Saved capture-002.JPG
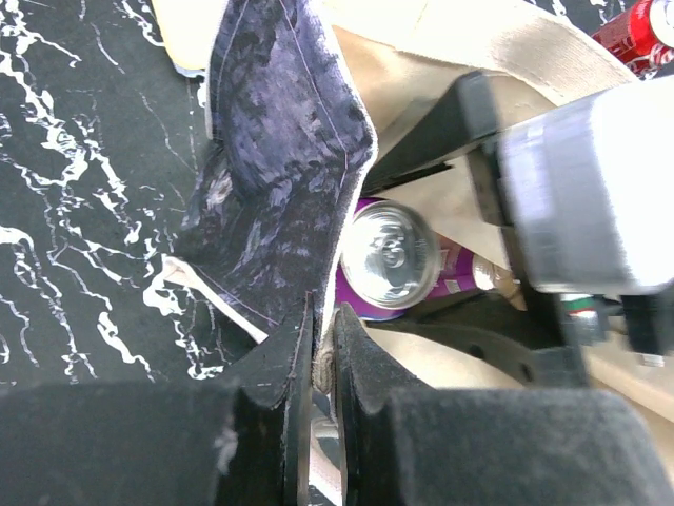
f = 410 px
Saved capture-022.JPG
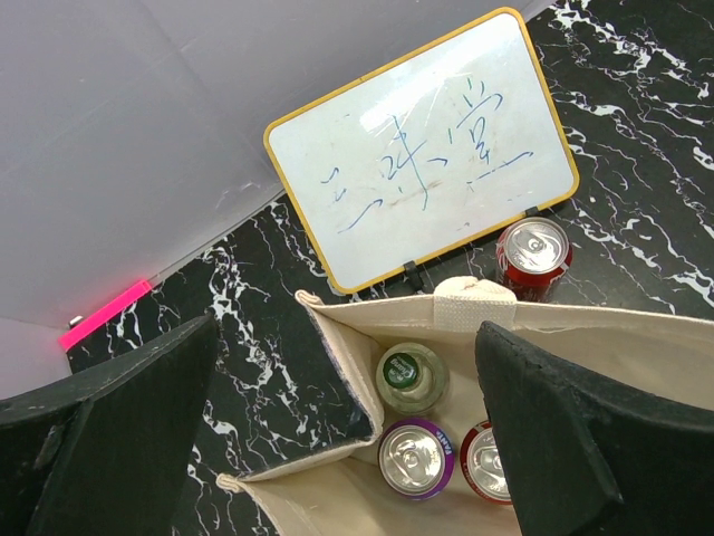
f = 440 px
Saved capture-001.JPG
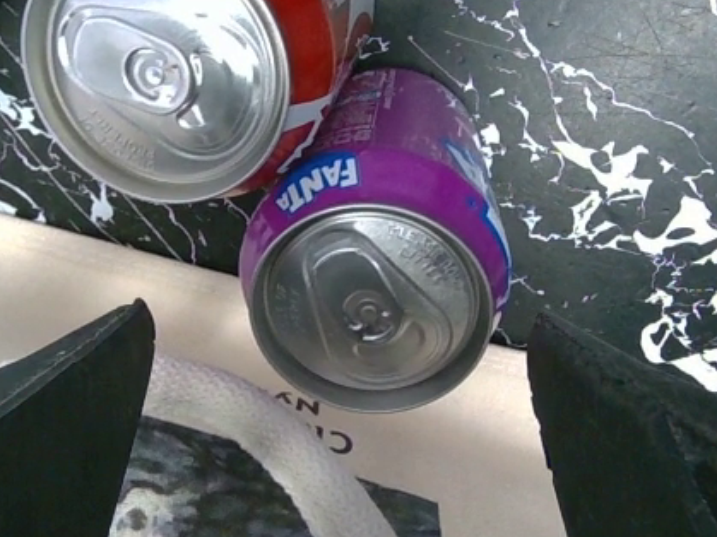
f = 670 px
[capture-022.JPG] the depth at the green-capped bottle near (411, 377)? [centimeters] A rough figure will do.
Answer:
33 cm.
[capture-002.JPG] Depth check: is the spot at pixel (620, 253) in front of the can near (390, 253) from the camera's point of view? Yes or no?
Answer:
Yes.
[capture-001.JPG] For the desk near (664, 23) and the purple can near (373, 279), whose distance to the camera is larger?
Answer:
The desk.
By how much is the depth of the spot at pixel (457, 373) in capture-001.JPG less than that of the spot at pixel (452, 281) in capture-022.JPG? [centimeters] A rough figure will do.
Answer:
6 cm.
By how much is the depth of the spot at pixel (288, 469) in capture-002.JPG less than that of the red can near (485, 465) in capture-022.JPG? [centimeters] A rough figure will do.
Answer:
28 cm.
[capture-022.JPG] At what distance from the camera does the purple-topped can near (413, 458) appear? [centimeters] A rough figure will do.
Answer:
36 cm.
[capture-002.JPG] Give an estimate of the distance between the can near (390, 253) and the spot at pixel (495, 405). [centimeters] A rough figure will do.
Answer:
17 cm.
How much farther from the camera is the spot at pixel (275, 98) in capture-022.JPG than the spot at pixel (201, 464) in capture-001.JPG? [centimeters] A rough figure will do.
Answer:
30 cm.
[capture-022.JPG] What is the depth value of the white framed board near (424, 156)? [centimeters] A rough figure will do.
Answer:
48 cm.
